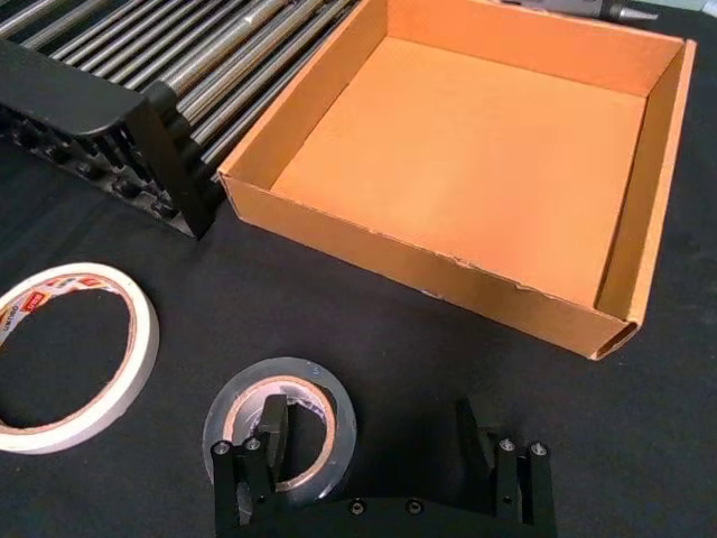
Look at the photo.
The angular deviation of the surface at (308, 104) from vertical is 1 degree.
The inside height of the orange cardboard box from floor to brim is 0.04 m.
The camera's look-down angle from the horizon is 58 degrees.
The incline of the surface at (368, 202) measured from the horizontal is 1 degree.
